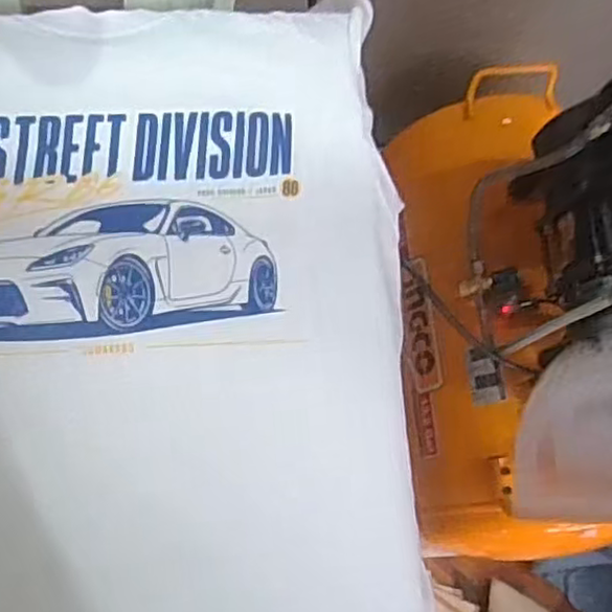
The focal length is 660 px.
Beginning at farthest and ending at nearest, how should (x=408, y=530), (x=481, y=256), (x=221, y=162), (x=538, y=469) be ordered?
(x=481, y=256)
(x=538, y=469)
(x=221, y=162)
(x=408, y=530)

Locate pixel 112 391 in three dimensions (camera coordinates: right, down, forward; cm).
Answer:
(-13.2, 5.8, 43.1)

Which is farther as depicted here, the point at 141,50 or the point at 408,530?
the point at 141,50

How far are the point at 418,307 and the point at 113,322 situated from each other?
2.132 feet

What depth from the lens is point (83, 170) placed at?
19.05 inches

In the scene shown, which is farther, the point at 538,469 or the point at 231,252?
the point at 538,469

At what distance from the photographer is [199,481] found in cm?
44.1

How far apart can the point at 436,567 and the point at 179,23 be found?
1.196m

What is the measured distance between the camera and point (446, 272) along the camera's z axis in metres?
1.034

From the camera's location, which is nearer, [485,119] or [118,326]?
[118,326]

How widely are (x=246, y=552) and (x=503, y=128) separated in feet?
2.711

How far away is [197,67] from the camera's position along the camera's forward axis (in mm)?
531

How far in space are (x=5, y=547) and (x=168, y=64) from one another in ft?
1.226

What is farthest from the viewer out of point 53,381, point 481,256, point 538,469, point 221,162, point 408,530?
point 481,256

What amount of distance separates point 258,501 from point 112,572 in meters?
0.113

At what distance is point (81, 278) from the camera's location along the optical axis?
455mm

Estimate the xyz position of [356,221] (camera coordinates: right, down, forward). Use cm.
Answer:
(3.1, -5.8, 52.2)

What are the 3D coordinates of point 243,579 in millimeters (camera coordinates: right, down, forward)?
(-43, 187, 430)

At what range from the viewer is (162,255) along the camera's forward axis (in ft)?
1.560

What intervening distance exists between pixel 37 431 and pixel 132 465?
6.8 centimetres

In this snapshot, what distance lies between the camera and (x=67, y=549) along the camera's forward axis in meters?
0.398

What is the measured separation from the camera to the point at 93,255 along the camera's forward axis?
463 millimetres

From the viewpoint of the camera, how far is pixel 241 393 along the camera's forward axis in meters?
0.460
